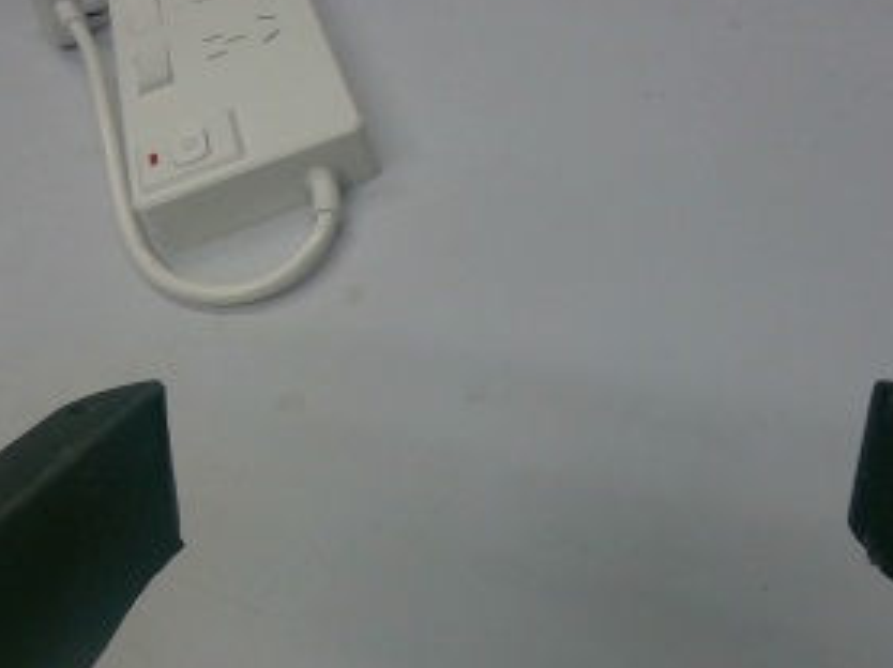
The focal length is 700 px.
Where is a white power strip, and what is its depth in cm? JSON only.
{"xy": [245, 146], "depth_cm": 24.6}
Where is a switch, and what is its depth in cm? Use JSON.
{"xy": [149, 62], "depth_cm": 28.2}
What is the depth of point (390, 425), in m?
0.207
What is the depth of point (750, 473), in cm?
18.3
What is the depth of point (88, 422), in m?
0.078
